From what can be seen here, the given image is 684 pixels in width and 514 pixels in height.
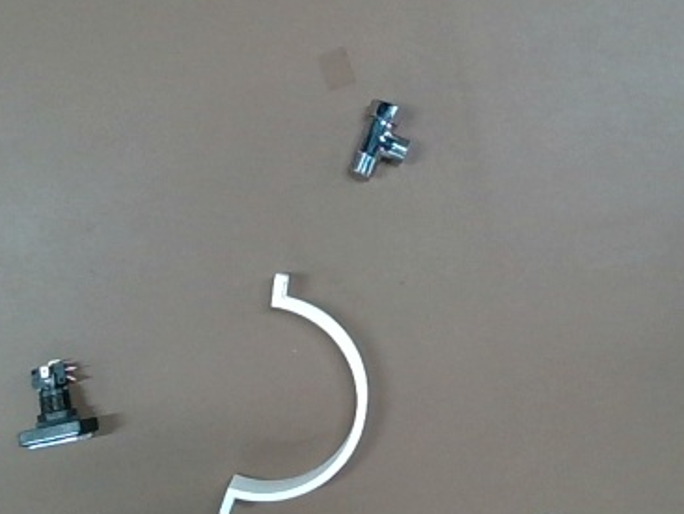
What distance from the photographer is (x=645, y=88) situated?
0.556 m

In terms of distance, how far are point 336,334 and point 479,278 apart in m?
0.121

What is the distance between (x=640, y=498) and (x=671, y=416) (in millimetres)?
71

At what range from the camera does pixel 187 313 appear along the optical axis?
584 millimetres

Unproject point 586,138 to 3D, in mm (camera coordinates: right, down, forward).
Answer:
(192, -93, 560)

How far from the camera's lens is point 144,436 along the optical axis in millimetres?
590

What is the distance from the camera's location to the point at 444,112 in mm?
566

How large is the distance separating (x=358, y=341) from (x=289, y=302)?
0.064 metres

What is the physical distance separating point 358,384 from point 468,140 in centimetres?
21.0

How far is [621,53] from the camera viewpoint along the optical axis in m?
0.556

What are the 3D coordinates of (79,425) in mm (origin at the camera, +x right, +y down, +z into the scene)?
(-206, 133, 573)

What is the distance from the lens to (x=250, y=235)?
22.80 inches

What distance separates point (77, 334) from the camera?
0.591m

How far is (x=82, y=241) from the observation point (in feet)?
1.929

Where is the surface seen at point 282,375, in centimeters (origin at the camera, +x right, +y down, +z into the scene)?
(-4.7, 9.5, 58.1)

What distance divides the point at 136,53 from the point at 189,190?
117 mm

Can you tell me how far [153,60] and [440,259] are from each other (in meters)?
0.278

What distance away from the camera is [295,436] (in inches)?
22.90
